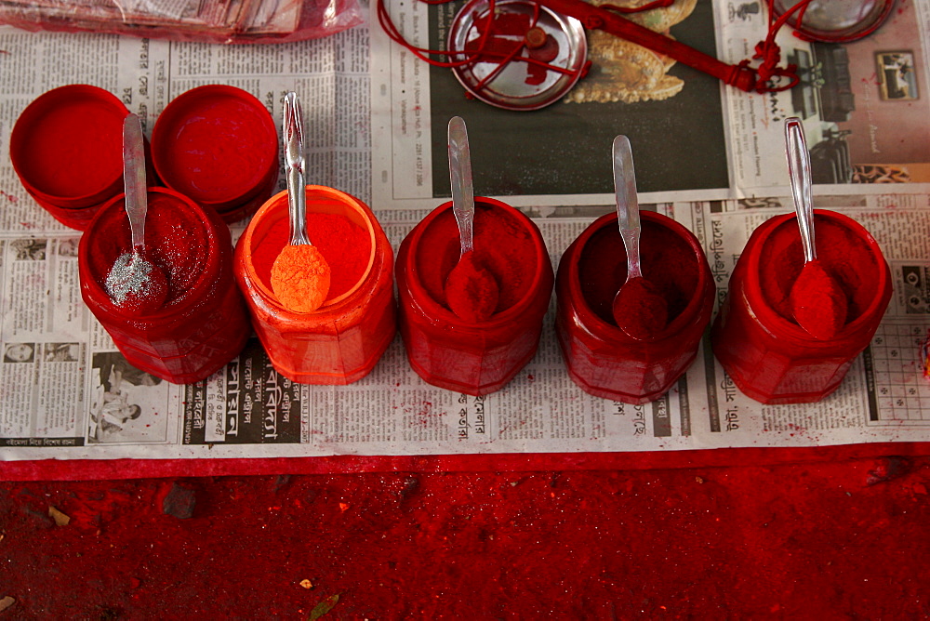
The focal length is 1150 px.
(1) How wide is the orange plastic jar @ [339, 317], for grasping purposes? Give it in centimeters.
Solution: around 8.5 centimetres
(2) From this photo, how wide is the red plastic jar @ [454, 335]? Give it in centimeters.
Solution: around 8.7 centimetres
(3) How much distance separates the camera from the orange plastic jar @ [339, 317]? Give it in centimeters.
Solution: around 65.2 centimetres
(4) i wonder if the red plastic lid @ [216, 146] is wider than 10 centimetres
True or false?
Solution: false
(5) What's the distance from my viewpoint to the red plastic lid @ [216, 146]? Give it in centimeters.
Solution: around 74.7 centimetres
